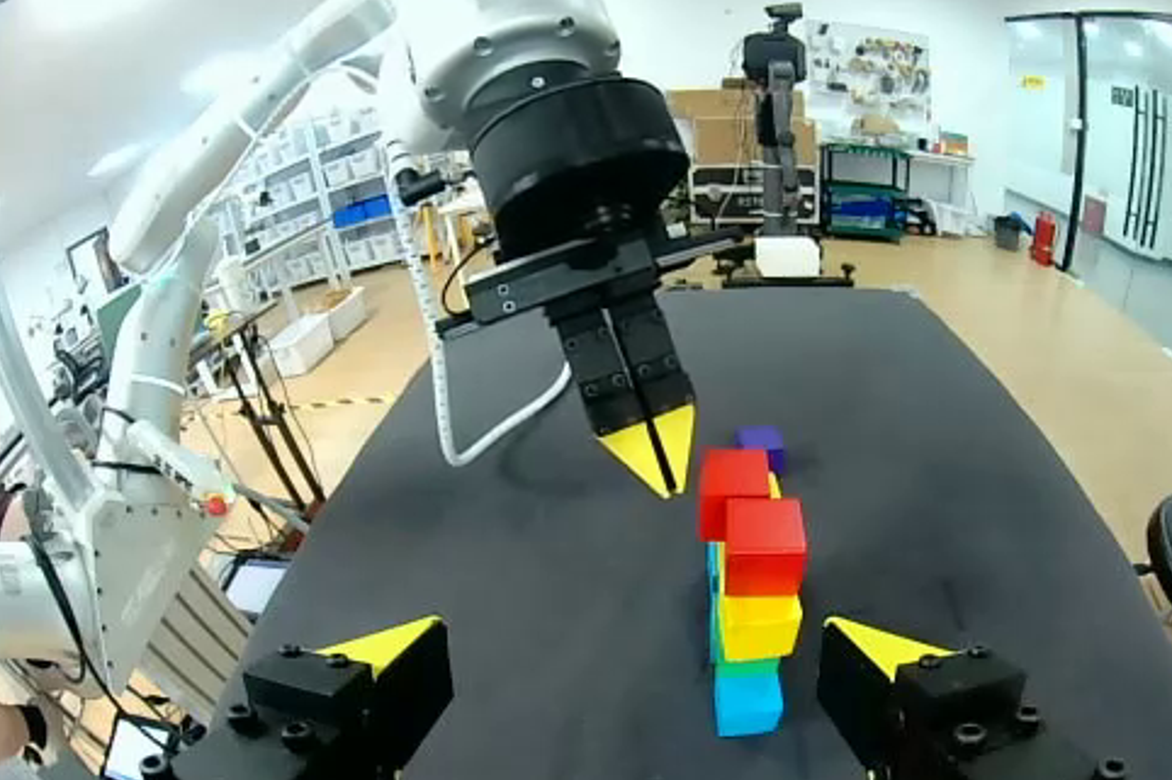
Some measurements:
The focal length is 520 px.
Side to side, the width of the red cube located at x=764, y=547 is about 3 cm.
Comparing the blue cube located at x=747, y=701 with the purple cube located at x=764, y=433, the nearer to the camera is the blue cube.
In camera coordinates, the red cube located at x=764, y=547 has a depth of 19 cm.
